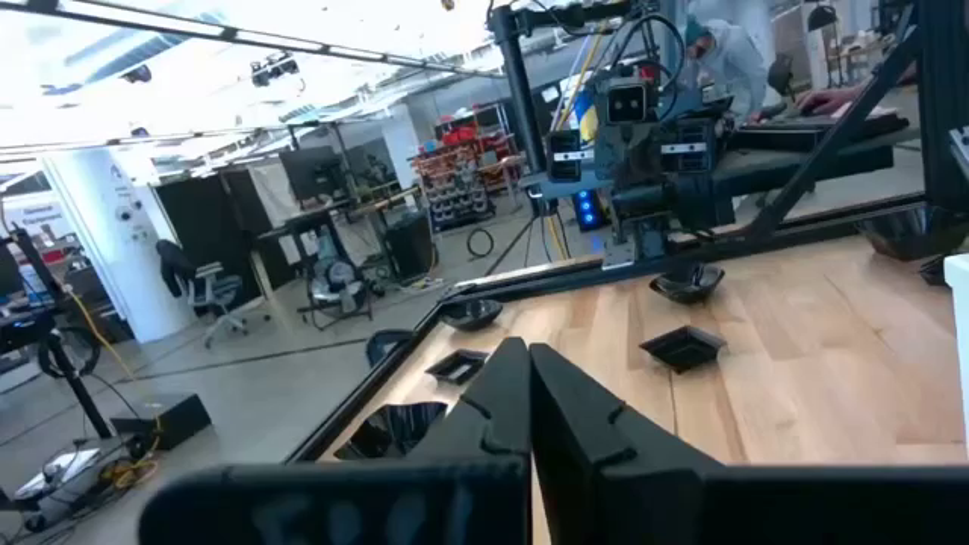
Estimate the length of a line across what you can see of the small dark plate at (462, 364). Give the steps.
Real size ~ 5.5 cm
Opposite edges: (439, 380), (480, 352)
Size in pixels = sqrt((480 - 439)**2 + (380 - 352)**2) = 50 px
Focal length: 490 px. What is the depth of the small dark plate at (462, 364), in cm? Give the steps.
Depth = focal length * real size / size in pixels = 490 * 5.5 / 50 = 53.9 cm
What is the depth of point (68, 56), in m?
3.733
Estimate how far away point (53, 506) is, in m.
2.491
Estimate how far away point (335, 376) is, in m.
2.953
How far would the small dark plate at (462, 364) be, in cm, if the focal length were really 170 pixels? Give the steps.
Depth = focal length * real size / size in pixels = 170 * 5.5 / 50 = 18.7 cm
